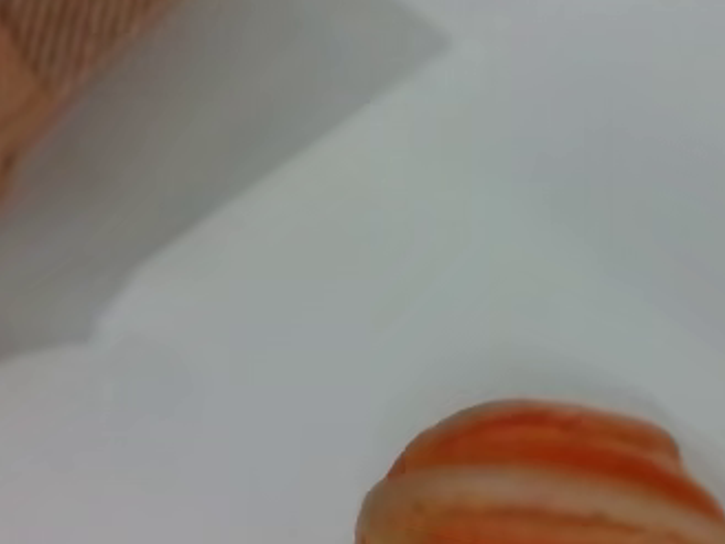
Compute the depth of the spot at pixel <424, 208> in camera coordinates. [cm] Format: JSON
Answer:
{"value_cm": 27.5}
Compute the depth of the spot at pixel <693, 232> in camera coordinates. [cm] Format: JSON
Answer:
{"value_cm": 27.5}
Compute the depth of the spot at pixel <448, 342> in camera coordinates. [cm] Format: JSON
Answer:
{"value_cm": 26.0}
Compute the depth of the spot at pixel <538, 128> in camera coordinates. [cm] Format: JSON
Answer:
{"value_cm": 28.6}
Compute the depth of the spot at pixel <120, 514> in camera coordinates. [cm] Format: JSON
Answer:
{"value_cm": 24.0}
